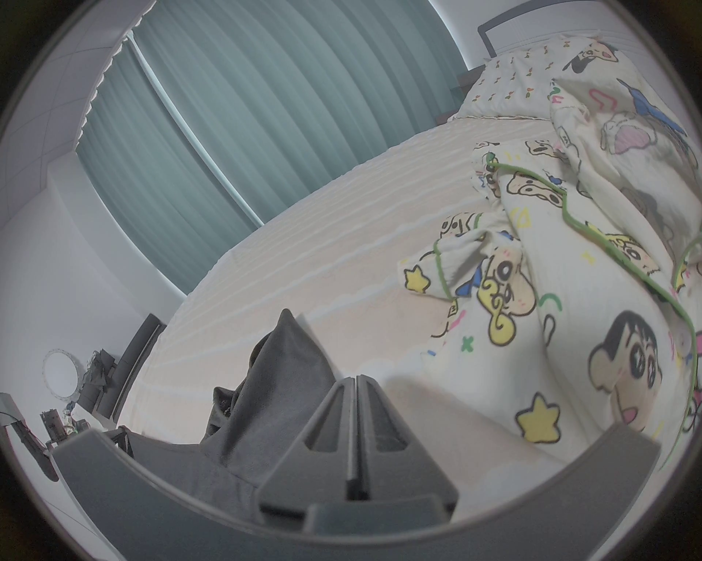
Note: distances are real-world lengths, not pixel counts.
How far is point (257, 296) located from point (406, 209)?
0.919 feet

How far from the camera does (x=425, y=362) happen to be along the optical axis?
0.323 feet

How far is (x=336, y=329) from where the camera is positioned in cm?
16.2

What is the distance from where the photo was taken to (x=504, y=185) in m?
0.105

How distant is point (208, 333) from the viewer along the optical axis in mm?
328

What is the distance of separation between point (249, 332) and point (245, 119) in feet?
4.557

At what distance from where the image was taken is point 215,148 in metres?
0.977

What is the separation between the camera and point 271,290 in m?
0.296

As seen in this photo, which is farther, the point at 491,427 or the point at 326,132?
the point at 326,132

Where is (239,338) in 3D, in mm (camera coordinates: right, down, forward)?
(-161, 83, 243)

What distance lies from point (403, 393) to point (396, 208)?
0.834ft

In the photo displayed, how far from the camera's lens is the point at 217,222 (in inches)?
53.07

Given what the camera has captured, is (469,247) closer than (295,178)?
Yes

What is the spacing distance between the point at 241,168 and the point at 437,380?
5.067 ft

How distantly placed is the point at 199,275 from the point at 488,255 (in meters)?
2.374

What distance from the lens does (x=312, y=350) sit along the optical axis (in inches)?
5.26

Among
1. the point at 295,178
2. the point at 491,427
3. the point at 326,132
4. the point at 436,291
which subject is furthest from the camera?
the point at 295,178

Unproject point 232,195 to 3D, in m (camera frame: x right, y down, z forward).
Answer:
(-0.894, -0.640, 1.214)

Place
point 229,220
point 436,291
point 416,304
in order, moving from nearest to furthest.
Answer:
1. point 436,291
2. point 416,304
3. point 229,220

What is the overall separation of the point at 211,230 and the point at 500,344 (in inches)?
74.75

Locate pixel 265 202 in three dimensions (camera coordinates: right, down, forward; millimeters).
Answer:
(-632, -578, 1270)

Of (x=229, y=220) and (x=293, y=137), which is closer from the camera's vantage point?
(x=293, y=137)

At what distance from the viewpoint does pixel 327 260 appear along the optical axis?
0.267m
